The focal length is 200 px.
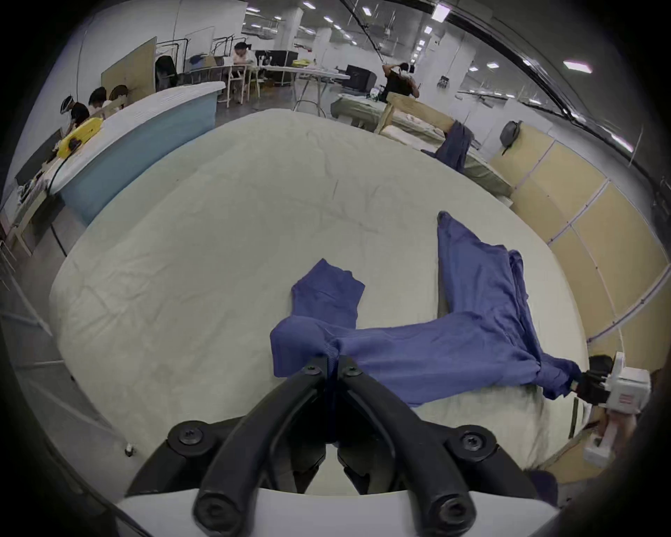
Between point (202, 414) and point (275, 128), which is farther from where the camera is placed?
point (275, 128)

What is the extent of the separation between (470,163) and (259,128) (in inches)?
74.42

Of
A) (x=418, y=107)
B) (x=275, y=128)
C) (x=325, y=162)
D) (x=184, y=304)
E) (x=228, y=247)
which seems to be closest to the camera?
(x=184, y=304)

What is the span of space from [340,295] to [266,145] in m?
0.48

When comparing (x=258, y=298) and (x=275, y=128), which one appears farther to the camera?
(x=275, y=128)

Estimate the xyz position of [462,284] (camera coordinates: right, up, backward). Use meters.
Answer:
(0.238, -0.027, -0.324)

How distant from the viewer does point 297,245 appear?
30.2cm

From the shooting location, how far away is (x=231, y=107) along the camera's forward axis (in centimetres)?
220.1

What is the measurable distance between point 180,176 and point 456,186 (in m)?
0.91

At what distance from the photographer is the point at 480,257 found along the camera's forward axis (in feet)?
1.28

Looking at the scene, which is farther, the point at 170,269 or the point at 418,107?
the point at 418,107

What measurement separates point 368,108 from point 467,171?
3.716 ft

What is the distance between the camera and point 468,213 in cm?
54.7

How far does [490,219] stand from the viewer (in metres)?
0.59

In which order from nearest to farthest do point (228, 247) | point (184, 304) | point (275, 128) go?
point (184, 304) < point (228, 247) < point (275, 128)

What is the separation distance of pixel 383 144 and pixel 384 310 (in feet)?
2.36

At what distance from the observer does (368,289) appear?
28.9 cm

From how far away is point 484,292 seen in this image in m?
0.33

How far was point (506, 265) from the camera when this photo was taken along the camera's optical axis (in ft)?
1.25

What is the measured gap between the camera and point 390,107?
879 millimetres

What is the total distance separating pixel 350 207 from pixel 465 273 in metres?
0.27

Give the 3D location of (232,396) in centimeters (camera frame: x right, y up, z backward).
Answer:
(-11.2, -13.7, -16.9)

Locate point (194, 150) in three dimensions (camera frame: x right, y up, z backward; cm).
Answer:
(-39.4, 33.2, -39.7)
